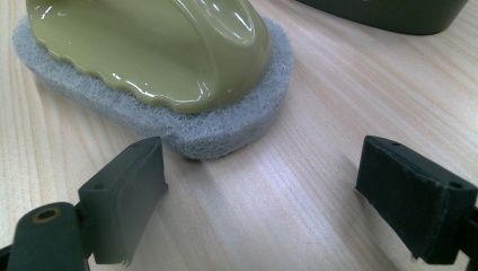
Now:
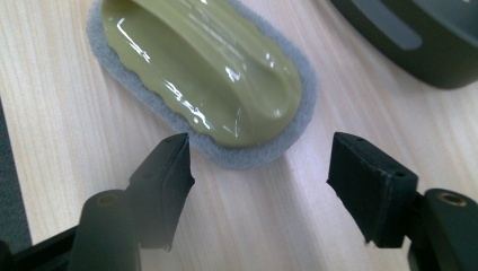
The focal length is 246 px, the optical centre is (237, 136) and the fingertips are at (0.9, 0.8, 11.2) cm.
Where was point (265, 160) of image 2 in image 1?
[246, 118]
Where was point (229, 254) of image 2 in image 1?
out of view
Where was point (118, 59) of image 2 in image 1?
[47, 51]
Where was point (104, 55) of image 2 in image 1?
[30, 53]
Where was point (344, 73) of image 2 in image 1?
[316, 42]
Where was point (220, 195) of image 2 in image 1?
[200, 203]
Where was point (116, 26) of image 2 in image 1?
[43, 16]
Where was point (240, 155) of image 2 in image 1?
[210, 118]
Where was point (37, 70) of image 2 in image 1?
out of view
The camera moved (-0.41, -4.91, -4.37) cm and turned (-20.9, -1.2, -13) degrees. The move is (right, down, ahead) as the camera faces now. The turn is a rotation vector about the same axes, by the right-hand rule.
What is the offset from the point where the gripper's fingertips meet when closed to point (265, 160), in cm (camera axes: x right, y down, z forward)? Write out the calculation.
In image 1: (246, 118)
Lens distortion: small
Corrected for the turn = (246, 118) rotated by (20.9, 1.2, 13) degrees = (267, 25)
Disparity in y = 25 - 160 = -135 px
Pixels from centre = 25 - 136 = -111 px
Depth = (focal length * move down - pixels from centre * move ahead) / disparity = (246 * (-4.91) - (-111) * (-4.37)) / (-135) = (-1207.86 - 485.07) / (-135) = -1692.93 / (-135) = 12.5 cm
Right of the camera = (x - centre x) * depth / focal length = (265 - 237) * 12.5 / 246 = 1.4 cm
Down from the camera = (y - centre y) * depth / focal length = (160 - 136) * 12.5 / 246 = 1.2 cm
From the fingertips = (right, down, depth) - fingertips = (1.4, 1.2, 12.5) - (0.9, 0.8, 11.2) = (0.5, 0.4, 1.3) cm
If I closed now, would that point be between the fingertips? maybe
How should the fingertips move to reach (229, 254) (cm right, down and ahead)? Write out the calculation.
In image 1: out of view, so can't triangulate
Depth ~ 14.0 cm
Right of the camera = (x - centre x) * depth / focal length = (229 - 237) * 14.0 / 246 = -0.5 cm
Down from the camera = (y - centre y) * depth / focal length = (254 - 136) * 14.0 / 246 = 6.7 cm
From the fingertips = (right, down, depth) - fingertips = (-0.5, 6.7, 14.0) - (0.9, 0.8, 11.2) = (-1.4, 5.9, 2.8) cm
If I closed now, would that point be between the fingertips? no
